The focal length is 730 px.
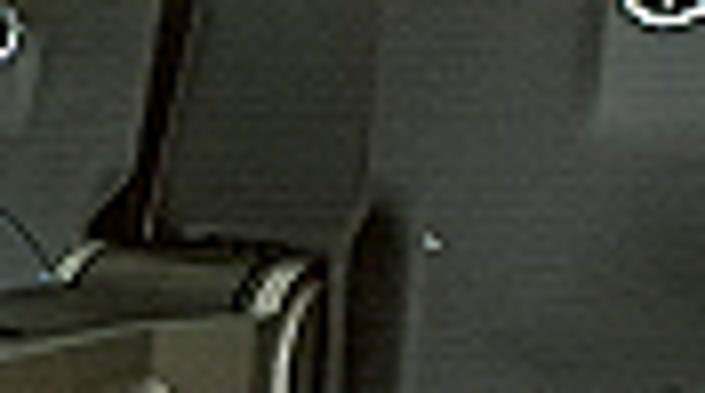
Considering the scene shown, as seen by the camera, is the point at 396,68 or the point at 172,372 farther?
the point at 396,68

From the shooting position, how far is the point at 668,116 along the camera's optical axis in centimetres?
43.5

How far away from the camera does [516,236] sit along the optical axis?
44.8cm

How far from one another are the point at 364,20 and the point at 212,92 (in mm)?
136

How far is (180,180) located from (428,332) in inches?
9.43

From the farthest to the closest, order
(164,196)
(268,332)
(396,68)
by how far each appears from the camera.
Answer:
(164,196) > (396,68) > (268,332)

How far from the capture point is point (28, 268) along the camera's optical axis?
0.576m

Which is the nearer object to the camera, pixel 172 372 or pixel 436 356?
pixel 172 372

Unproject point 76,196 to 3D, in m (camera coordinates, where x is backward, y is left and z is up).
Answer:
(-0.567, 0.225, 0.000)

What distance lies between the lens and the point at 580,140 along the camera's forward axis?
447mm

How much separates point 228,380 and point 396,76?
0.226 m

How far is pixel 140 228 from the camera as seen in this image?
0.565 m

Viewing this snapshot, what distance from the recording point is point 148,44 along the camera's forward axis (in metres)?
0.568

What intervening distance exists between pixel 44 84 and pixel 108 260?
0.769 ft

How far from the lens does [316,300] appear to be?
41.8 cm

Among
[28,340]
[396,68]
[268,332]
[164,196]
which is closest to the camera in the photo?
[28,340]

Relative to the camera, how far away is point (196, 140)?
57.6cm

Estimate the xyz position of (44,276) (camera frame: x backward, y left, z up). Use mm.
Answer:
(-562, 249, -65)

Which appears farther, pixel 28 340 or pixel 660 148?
pixel 660 148

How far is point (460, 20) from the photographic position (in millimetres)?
475

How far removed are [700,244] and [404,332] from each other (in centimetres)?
16.9

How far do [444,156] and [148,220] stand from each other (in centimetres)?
24.8

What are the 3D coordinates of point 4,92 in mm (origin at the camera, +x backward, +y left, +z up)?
(-619, 315, 94)
